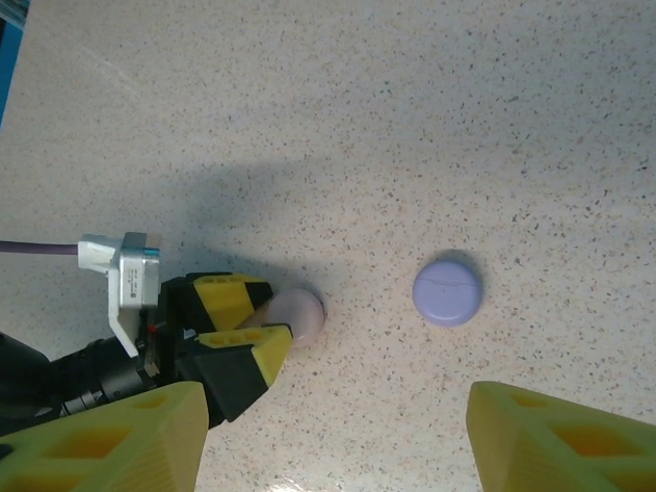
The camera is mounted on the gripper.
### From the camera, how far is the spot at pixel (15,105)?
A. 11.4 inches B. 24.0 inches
B. 24.0 inches

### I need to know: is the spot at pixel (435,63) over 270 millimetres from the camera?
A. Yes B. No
A. Yes

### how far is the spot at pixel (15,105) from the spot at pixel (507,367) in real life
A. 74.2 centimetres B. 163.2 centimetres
A. 74.2 centimetres

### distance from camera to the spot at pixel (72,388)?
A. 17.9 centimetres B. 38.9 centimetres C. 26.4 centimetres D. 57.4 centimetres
C. 26.4 centimetres

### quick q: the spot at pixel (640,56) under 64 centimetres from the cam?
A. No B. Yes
B. Yes

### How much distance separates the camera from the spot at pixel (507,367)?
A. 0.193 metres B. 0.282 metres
B. 0.282 metres

